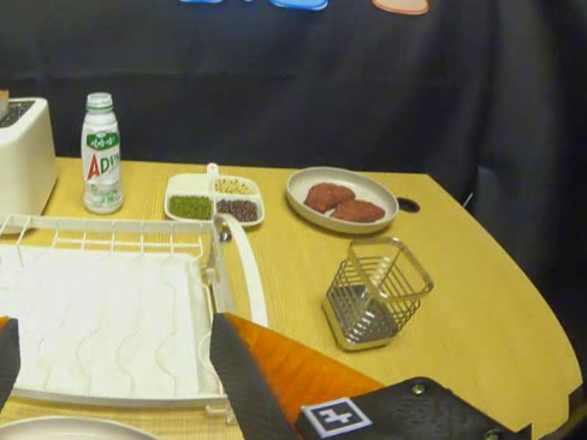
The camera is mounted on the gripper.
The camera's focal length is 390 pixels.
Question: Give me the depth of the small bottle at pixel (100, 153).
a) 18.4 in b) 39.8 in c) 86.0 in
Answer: a

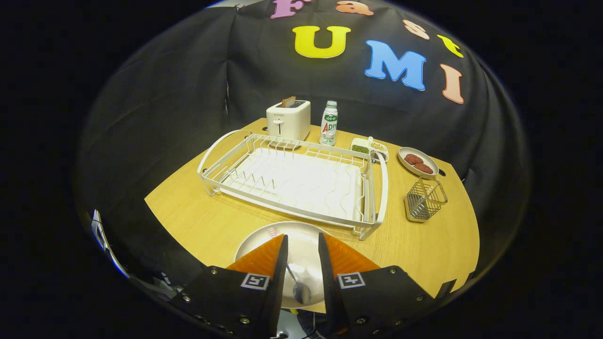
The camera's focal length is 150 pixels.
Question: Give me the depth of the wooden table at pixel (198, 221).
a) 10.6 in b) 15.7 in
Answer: a

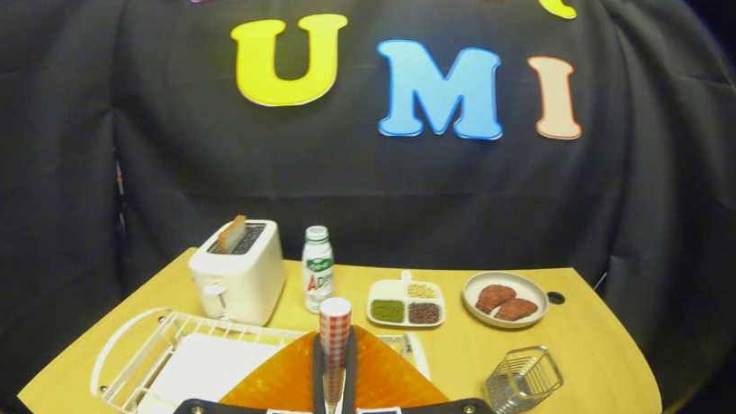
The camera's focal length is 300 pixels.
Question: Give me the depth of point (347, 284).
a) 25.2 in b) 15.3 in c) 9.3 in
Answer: a

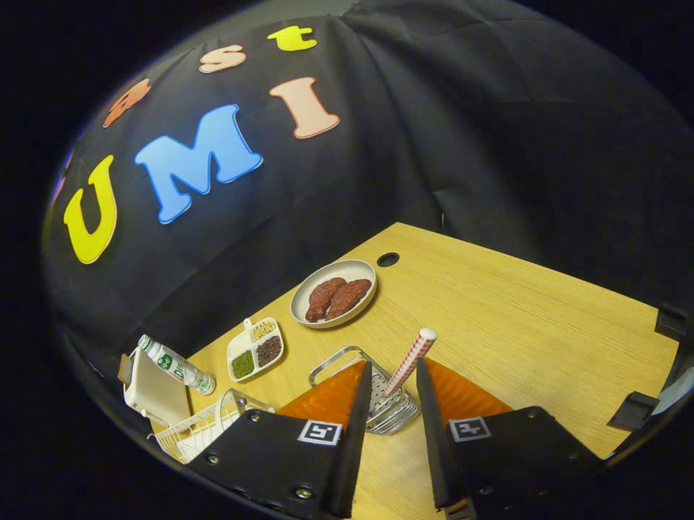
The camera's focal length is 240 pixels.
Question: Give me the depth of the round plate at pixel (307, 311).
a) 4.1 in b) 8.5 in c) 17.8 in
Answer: c

